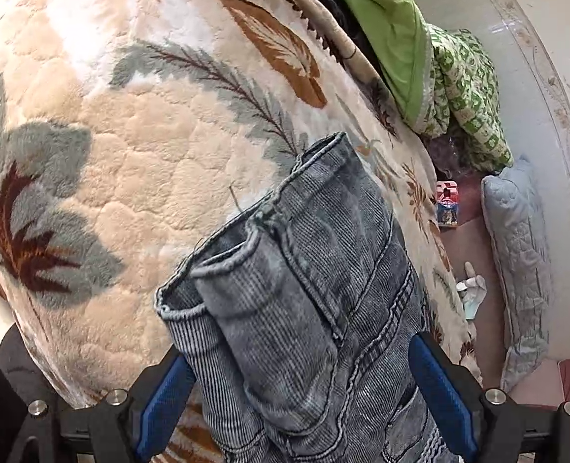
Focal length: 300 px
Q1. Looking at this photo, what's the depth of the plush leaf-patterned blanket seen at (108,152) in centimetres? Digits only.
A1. 11.6

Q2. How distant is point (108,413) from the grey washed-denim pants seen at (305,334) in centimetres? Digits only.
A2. 7.1

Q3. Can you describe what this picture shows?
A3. A gripper with blue pads is positioned around folded grey denim on a beige leaf-patterned blanket, with green fabric and a pale pillow in the background.

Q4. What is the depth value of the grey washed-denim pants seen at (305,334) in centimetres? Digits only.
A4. 10.3

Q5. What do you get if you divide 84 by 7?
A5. Twelve

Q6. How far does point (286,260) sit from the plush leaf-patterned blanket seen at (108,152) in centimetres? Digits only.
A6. 9.3

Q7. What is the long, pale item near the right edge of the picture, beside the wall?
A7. A light grey-blue pillow

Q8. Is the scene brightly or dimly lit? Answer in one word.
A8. Brightly

